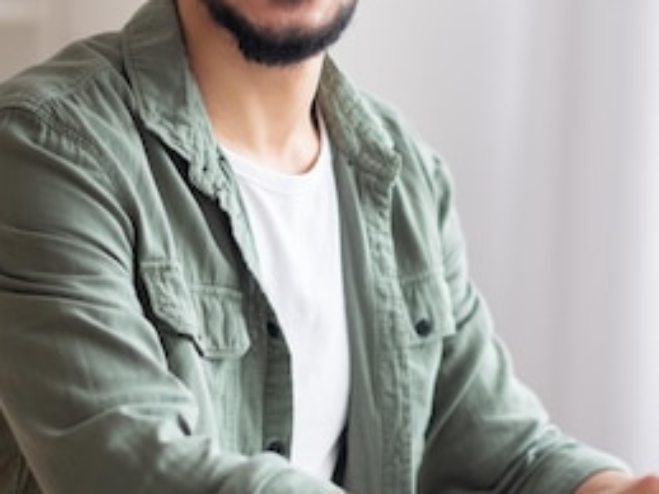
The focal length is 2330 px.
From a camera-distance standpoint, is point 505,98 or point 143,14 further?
point 505,98

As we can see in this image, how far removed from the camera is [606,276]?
136 inches

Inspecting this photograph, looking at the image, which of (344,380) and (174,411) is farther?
(344,380)

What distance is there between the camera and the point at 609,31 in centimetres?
343

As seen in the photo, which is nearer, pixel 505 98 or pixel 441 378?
pixel 441 378

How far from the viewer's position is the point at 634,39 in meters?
3.39

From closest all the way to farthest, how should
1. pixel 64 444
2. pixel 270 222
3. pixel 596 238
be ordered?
pixel 64 444 → pixel 270 222 → pixel 596 238

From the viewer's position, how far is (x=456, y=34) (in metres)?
3.68

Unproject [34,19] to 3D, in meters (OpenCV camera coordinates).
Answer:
(-0.50, -0.39, 3.98)

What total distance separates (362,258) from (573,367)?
1375 millimetres

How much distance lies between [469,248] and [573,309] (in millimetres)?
254

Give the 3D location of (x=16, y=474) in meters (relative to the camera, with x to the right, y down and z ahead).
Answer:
(-0.27, 0.19, 2.01)

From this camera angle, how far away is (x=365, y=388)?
2162 mm

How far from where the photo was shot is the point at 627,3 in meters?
3.40

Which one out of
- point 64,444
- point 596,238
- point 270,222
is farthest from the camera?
point 596,238

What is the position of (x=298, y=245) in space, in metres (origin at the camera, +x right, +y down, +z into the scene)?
(-0.03, 0.00, 2.16)

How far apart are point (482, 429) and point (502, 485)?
2.3 inches

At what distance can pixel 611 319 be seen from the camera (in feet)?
11.3

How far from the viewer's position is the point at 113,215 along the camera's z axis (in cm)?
192

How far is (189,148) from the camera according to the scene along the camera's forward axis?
6.73 feet

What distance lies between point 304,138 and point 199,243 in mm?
260

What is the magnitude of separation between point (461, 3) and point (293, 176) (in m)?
1.54

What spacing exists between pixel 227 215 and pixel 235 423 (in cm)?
18
